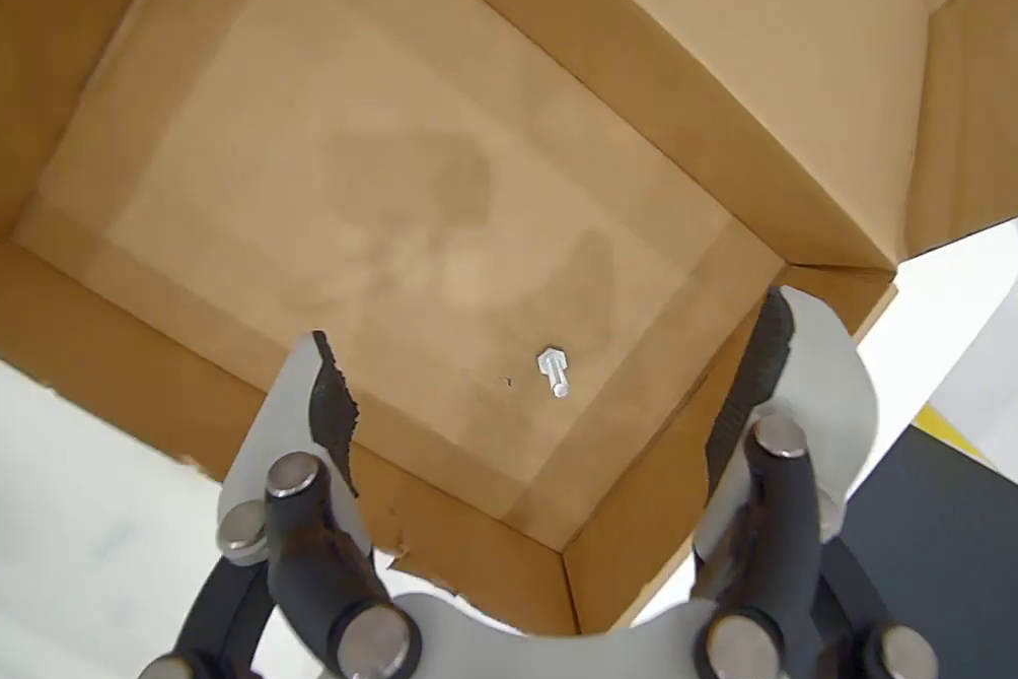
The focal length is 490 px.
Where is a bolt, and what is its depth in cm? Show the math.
Pixel: (552, 368)
Edges: (551, 346), (554, 396)
Size in the image = √((554 - 551)² + (396 - 346)²) = 50 px
True size ≈ 2.6 cm
Depth = focal length · true size / size in the image = 490 · 2.6 / 50 = 25.5 cm
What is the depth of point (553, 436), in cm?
25.6
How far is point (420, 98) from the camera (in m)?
0.212
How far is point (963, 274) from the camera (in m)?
0.271
